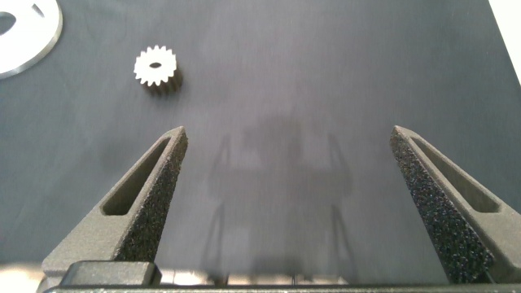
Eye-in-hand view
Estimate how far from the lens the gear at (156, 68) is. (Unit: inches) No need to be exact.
10in

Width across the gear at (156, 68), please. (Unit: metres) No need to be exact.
0.04m

